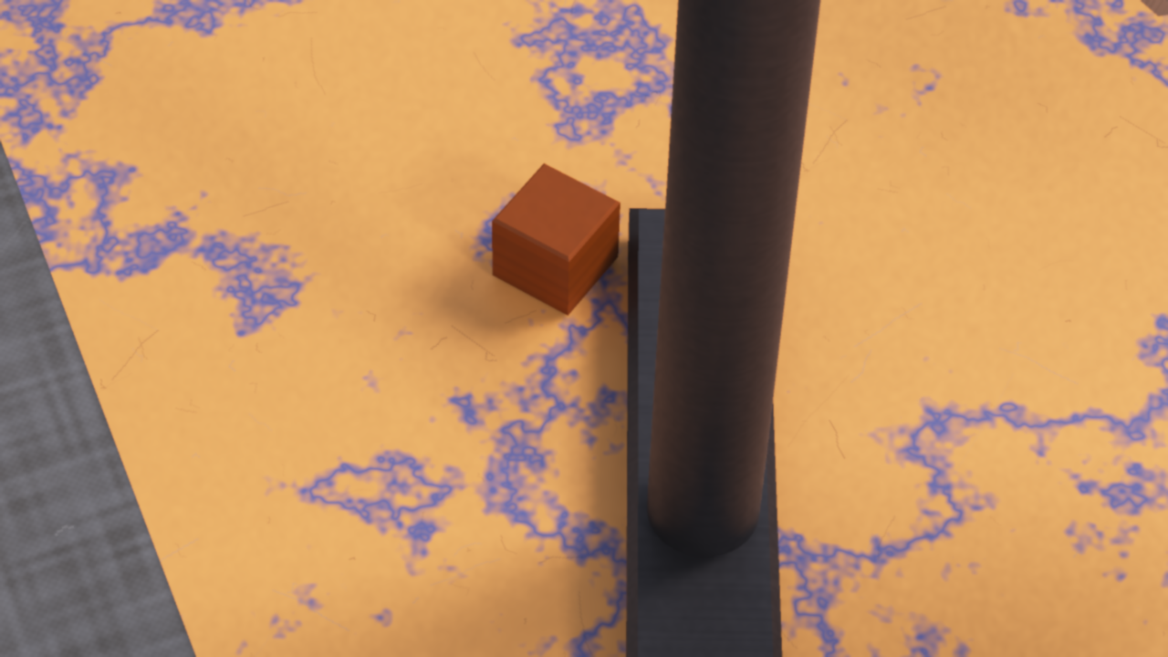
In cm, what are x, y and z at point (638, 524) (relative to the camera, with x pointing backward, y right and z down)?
(-55.1, 1.1, 3.9)

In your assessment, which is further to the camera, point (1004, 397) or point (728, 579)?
point (1004, 397)

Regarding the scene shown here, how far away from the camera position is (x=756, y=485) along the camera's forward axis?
536 millimetres

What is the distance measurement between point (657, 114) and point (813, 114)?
0.036 m

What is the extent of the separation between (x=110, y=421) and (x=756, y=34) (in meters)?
0.206

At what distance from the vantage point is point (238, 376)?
586mm

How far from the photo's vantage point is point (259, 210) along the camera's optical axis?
614 mm

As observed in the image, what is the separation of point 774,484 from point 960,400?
52mm

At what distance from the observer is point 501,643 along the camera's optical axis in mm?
547

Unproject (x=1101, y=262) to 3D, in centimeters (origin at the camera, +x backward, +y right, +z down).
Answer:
(-60.9, 11.4, -1.5)

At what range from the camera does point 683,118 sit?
452mm

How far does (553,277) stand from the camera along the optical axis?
590 mm

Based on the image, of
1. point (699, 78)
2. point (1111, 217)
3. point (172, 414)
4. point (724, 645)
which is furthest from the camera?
point (1111, 217)

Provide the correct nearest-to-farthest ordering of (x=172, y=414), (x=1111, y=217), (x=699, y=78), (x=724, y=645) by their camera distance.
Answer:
1. (x=699, y=78)
2. (x=724, y=645)
3. (x=172, y=414)
4. (x=1111, y=217)

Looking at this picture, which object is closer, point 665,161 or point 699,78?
point 699,78

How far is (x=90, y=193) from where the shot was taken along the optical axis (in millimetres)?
617

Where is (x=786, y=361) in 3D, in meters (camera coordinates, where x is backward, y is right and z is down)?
(-0.591, 0.043, 0.007)

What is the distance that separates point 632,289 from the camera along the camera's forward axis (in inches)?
23.17

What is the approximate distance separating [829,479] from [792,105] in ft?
0.473

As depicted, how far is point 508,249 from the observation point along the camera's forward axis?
1.944 ft

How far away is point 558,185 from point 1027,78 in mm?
122

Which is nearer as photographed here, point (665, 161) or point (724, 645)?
point (724, 645)

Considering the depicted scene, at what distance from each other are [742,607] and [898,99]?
0.496ft
